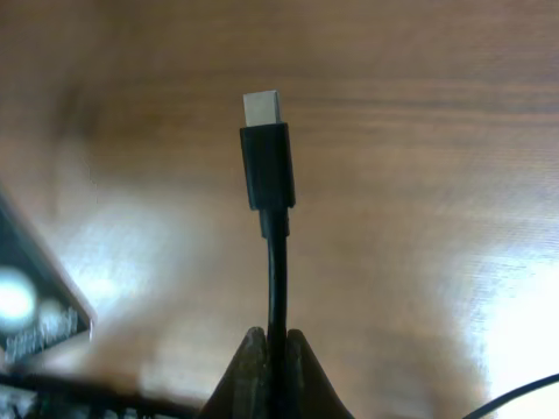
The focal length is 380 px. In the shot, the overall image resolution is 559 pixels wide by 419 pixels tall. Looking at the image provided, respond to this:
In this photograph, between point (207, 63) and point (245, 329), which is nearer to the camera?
point (207, 63)

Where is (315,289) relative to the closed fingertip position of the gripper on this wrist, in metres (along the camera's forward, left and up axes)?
(0.250, -0.032, -0.038)

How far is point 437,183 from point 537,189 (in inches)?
2.70

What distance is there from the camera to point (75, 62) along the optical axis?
335 mm

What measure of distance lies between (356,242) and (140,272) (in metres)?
0.225

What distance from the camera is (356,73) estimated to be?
0.278m

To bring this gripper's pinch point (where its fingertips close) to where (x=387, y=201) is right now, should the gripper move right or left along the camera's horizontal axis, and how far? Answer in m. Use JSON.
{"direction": "right", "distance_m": 0.086}

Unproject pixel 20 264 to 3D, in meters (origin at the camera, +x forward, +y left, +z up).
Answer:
(0.225, 0.155, -0.033)

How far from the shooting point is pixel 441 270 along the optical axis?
309 millimetres

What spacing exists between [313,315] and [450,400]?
14.9 cm

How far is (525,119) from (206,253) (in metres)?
0.282

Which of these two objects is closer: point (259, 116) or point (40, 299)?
point (259, 116)

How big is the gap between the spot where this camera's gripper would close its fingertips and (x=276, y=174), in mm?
43

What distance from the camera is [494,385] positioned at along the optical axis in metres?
0.331

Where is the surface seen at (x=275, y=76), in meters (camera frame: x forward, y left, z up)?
(0.293, 0.003, 0.104)

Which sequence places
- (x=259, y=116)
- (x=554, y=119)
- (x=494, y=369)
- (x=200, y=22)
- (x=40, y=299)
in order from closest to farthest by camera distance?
(x=259, y=116), (x=40, y=299), (x=554, y=119), (x=200, y=22), (x=494, y=369)

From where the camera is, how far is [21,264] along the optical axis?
0.740 ft

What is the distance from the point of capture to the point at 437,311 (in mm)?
322

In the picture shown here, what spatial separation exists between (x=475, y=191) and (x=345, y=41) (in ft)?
0.484

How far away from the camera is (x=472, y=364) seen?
330 millimetres

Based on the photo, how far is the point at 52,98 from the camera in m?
0.353

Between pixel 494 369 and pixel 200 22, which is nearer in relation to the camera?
pixel 200 22

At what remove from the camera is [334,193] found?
0.311 m

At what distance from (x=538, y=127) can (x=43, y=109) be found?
0.419 m

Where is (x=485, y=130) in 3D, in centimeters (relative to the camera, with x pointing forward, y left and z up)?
(26.7, -14.7, 5.6)

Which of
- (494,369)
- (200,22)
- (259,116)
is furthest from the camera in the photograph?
(494,369)

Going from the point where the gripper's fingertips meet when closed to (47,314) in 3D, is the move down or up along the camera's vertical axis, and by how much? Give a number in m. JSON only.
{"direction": "down", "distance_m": 0.031}
